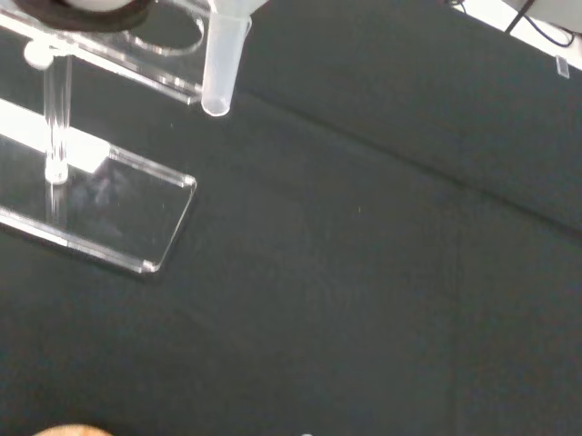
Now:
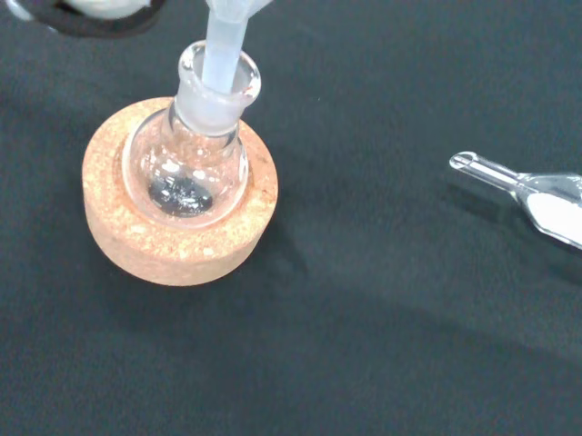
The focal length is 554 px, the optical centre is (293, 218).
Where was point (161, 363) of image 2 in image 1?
out of view
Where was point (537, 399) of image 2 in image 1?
out of view
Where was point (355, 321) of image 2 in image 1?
out of view
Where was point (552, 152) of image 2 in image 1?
[391, 418]
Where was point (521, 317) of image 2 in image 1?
out of view
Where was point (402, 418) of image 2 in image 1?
out of view
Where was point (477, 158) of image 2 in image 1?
out of view
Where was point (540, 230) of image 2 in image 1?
out of view
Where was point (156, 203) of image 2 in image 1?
out of view
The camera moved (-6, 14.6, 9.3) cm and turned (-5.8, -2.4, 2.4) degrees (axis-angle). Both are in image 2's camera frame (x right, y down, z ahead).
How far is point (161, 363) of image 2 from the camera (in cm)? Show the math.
In image 1: out of view, so can't triangulate
Depth ≈ 21.9 cm
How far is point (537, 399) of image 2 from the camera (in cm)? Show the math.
In image 1: out of view, so can't triangulate
Depth ≈ 26.2 cm
